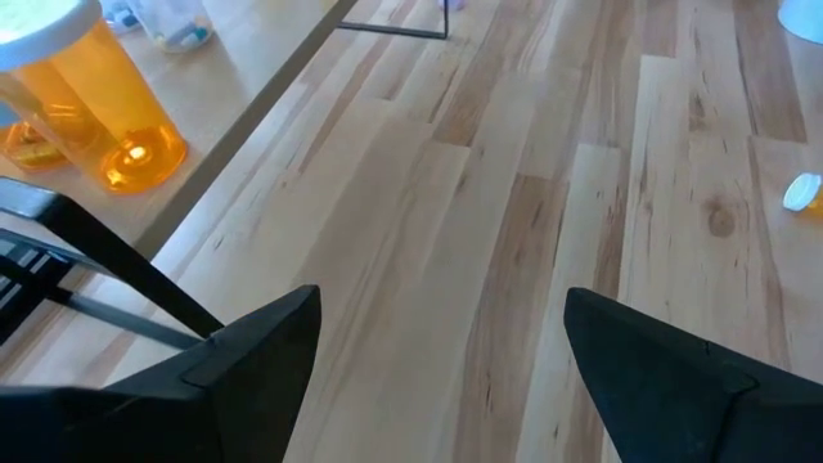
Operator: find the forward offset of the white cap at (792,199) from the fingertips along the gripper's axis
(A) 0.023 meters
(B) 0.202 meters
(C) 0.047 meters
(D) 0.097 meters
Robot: (B) 0.202 meters
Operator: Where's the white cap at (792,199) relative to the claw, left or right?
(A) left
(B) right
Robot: (B) right
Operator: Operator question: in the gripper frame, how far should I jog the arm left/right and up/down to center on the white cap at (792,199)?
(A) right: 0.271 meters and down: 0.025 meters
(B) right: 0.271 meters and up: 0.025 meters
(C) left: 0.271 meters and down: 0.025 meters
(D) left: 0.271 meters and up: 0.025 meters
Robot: (A) right: 0.271 meters and down: 0.025 meters
